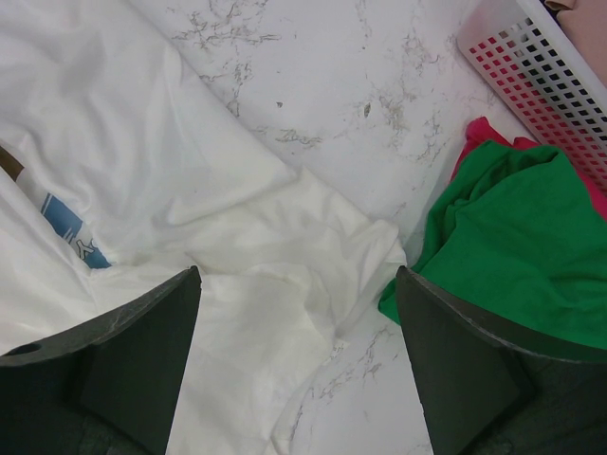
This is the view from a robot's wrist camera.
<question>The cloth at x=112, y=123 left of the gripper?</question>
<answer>yep</answer>
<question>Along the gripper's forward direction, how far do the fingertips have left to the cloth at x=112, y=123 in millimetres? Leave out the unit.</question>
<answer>146</answer>
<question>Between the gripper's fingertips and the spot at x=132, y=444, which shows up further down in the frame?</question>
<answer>the spot at x=132, y=444</answer>
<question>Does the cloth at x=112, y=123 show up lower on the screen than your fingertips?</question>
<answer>nope</answer>
